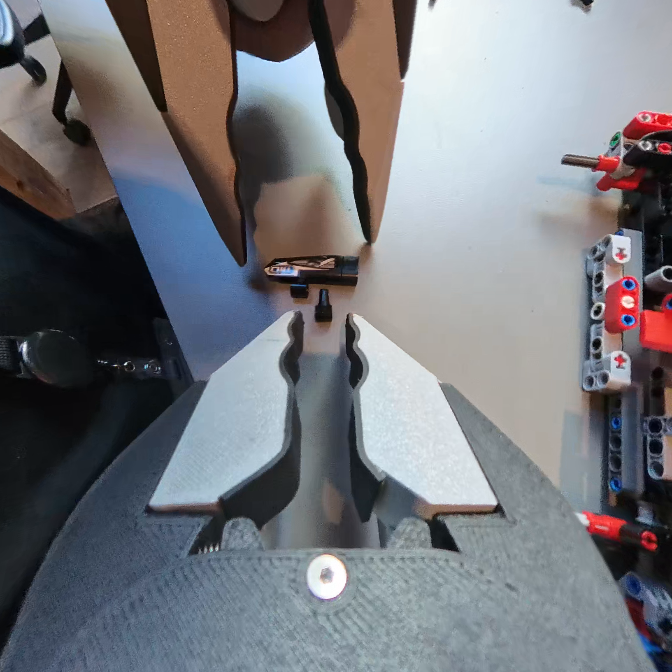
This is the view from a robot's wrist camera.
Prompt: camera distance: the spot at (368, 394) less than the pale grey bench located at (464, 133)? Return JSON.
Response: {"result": true}

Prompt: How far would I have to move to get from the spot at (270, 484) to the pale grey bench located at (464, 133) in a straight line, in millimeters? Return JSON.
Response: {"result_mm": 213}

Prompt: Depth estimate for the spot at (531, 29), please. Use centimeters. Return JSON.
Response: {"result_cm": 22.0}

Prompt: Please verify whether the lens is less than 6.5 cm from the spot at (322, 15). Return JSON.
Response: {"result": false}

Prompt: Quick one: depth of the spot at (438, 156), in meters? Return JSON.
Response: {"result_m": 0.192}

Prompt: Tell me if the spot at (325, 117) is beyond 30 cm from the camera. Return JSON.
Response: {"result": false}

